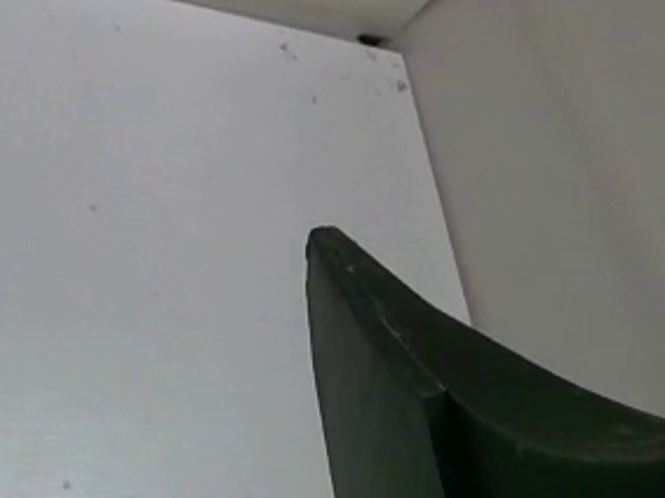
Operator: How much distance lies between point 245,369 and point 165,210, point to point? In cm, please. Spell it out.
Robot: ten centimetres
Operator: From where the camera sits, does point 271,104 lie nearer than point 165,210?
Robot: no
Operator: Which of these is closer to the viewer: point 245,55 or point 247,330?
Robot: point 247,330
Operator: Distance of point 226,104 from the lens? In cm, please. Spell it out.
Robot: sixty-one centimetres
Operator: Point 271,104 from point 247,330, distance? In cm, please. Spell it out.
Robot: seventeen centimetres
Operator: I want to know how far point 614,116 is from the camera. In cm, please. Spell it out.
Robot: fifty-seven centimetres
